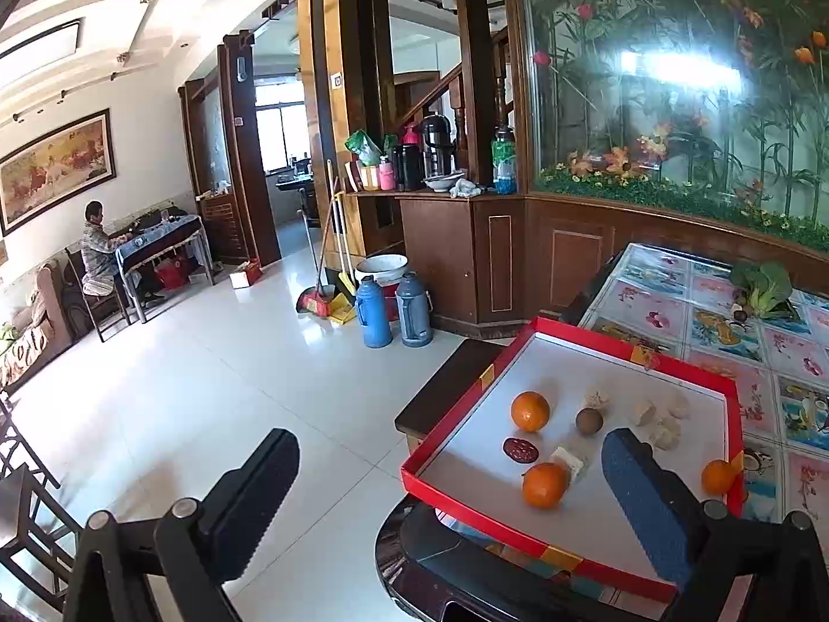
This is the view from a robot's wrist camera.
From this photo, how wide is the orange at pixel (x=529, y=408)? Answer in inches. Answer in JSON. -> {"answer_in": 1.3}
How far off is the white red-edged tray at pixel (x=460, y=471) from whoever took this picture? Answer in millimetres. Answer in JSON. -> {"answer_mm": 265}
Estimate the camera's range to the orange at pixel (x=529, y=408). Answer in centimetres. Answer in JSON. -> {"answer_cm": 28.5}
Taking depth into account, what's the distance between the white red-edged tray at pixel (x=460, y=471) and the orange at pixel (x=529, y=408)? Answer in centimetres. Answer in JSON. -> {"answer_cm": 7.5}
